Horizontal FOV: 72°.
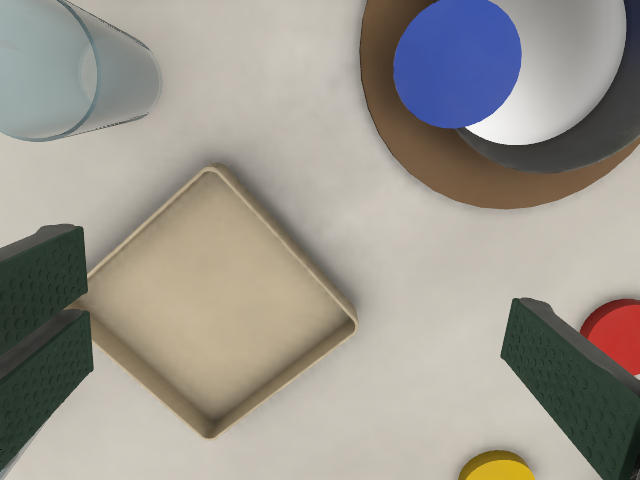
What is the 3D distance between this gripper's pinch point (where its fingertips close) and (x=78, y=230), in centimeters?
8.8

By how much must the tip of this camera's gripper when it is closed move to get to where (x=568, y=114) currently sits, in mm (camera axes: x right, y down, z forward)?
(185, -119, 140)

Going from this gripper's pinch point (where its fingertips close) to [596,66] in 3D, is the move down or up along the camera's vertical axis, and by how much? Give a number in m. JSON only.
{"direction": "up", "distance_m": 0.150}

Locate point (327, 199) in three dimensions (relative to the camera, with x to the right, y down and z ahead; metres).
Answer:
(0.006, -0.032, 0.342)

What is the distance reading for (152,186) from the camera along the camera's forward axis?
337 millimetres

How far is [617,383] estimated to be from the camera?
0.388ft

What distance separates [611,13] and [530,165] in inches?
4.73

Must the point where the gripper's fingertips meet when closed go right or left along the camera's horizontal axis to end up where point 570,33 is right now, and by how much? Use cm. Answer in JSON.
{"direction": "right", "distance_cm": 17.7}

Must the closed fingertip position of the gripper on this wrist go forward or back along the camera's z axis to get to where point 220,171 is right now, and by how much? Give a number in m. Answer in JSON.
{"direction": "forward", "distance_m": 0.132}

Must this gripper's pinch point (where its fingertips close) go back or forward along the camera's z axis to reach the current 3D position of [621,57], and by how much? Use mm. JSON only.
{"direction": "forward", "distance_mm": 129}

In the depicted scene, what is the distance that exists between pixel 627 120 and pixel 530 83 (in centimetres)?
6.5

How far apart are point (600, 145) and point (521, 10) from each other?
104 mm

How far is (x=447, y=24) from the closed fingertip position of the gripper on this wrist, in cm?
18.1

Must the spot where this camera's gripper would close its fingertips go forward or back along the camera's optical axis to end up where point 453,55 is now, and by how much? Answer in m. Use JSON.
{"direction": "forward", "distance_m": 0.073}

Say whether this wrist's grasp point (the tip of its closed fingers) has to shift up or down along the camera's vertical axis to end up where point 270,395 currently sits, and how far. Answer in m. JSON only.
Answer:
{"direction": "down", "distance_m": 0.098}

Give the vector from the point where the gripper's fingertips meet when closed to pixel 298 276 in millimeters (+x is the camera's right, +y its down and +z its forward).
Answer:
(-10, 0, 183)

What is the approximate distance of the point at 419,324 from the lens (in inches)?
14.76

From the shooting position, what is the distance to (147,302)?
0.361 m

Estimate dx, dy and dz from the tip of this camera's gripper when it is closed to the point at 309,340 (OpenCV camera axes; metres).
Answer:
(-0.002, 0.056, 0.200)

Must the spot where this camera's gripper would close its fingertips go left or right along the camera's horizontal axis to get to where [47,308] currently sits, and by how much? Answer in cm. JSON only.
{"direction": "left", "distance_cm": 8.1}
